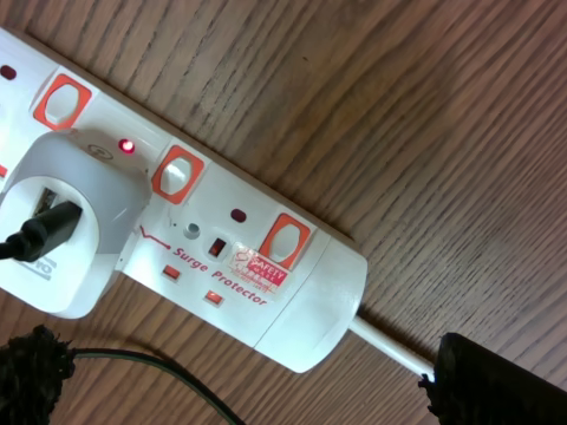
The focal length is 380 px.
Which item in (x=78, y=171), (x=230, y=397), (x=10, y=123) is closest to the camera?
(x=78, y=171)

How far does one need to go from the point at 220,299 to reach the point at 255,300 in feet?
0.053

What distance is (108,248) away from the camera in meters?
0.130

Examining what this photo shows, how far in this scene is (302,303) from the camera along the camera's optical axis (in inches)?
6.81

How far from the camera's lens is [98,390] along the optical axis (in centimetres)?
21.8

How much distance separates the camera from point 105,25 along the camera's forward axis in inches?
6.32

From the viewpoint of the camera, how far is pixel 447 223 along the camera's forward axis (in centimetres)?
19.1

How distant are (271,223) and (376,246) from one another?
60mm

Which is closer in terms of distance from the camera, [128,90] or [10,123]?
[10,123]

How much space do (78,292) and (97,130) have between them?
0.064 metres

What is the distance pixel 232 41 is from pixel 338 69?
0.157 ft

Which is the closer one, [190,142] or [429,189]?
[190,142]

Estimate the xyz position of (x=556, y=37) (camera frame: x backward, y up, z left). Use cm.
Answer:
(-16.9, 7.3, -11.4)

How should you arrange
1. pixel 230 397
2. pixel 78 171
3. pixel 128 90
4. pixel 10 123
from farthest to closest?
pixel 230 397 → pixel 128 90 → pixel 10 123 → pixel 78 171

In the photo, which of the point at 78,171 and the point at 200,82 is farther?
the point at 200,82

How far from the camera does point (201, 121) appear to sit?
17.3 centimetres

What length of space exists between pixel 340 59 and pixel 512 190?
0.101 meters

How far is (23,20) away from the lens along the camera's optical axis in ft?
0.520

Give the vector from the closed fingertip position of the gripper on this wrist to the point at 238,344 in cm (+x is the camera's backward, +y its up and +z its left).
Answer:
(-11.5, -3.8, 1.7)

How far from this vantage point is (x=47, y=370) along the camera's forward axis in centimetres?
8.4

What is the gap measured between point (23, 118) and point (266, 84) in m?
0.102

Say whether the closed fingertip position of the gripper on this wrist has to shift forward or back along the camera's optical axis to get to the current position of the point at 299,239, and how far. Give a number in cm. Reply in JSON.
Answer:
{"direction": "forward", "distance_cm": 7.3}

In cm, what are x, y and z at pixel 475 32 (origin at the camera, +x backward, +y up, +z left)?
(-16.7, 7.6, -8.0)

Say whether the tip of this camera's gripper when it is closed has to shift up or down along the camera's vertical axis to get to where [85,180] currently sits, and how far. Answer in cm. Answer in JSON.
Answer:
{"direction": "up", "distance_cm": 4.5}

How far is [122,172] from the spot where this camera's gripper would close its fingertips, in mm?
76

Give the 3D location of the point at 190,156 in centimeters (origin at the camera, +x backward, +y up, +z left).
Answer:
(-15.8, 2.4, 3.9)

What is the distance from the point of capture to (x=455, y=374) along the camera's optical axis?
91 millimetres
